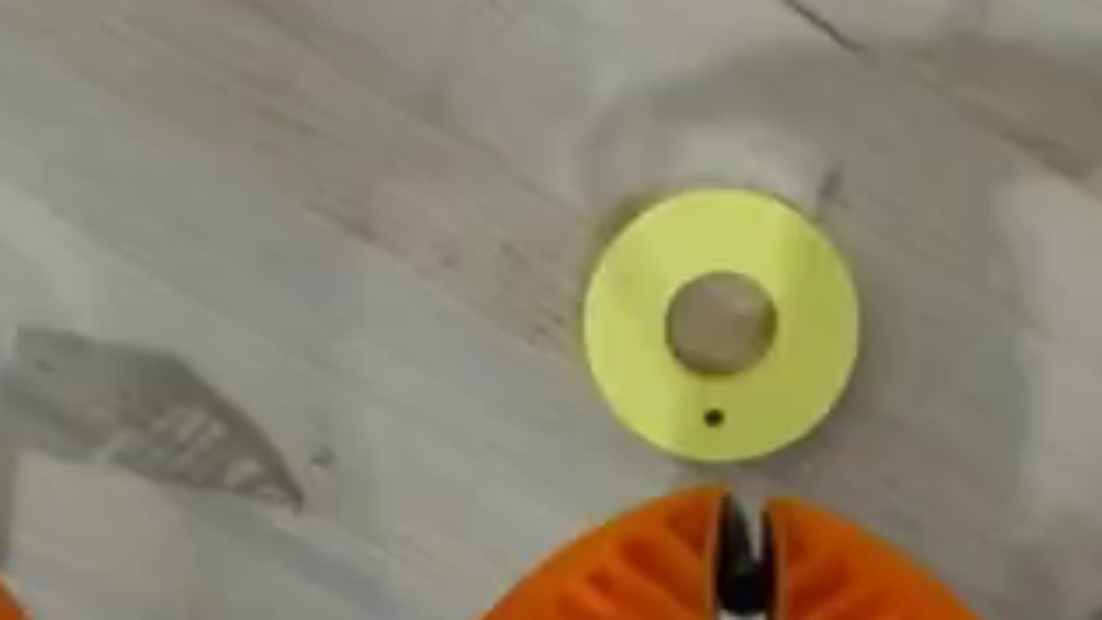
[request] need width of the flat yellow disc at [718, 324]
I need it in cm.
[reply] Around 8.7cm, I'd say.
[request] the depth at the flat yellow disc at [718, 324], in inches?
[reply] Approximately 16.7in.
